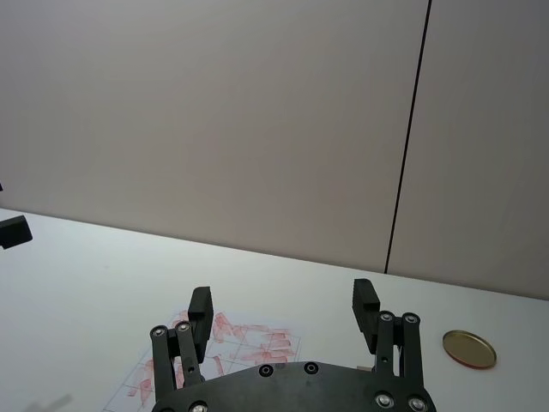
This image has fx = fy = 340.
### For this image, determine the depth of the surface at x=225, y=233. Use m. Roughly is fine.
About 0.71m from the camera.

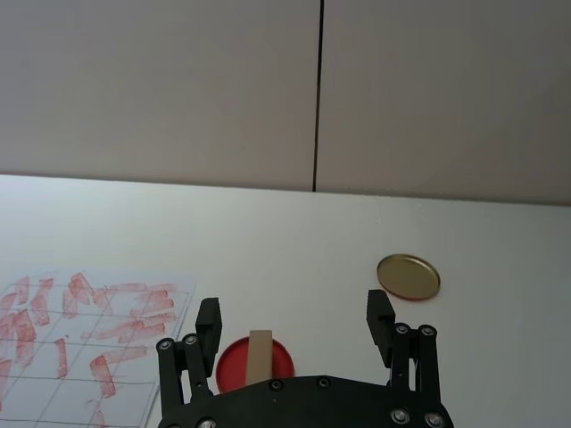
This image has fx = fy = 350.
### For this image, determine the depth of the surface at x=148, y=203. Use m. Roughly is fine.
About 0.49m from the camera.

